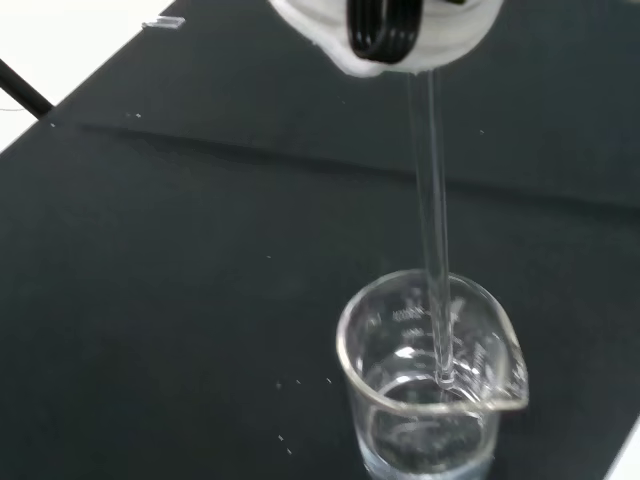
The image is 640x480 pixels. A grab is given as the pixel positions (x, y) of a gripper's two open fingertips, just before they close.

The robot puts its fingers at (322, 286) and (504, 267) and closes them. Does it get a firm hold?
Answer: No

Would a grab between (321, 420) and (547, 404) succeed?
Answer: Yes

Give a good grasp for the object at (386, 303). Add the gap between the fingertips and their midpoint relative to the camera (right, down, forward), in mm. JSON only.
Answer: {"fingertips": [[321, 366], [537, 373]], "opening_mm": 90, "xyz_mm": [44, 55, 261]}

